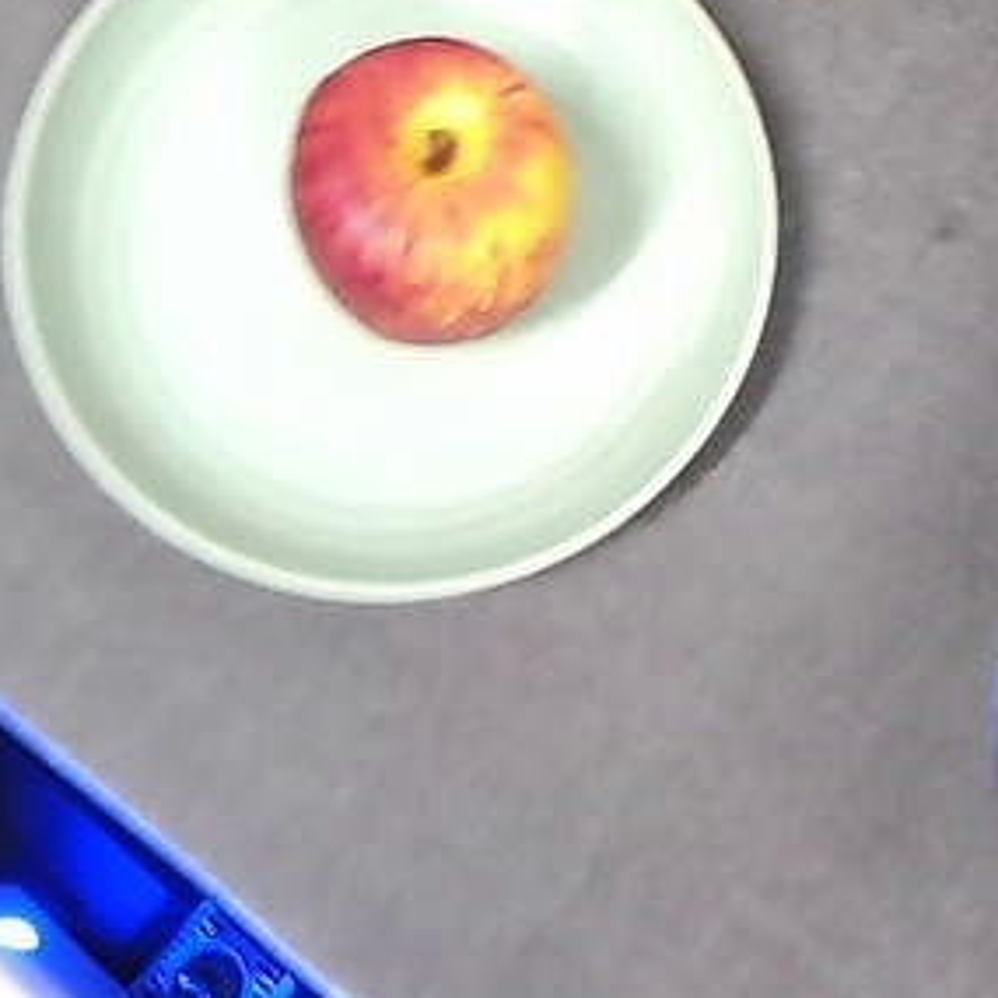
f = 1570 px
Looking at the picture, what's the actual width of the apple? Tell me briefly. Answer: Approximately 0.065 metres.
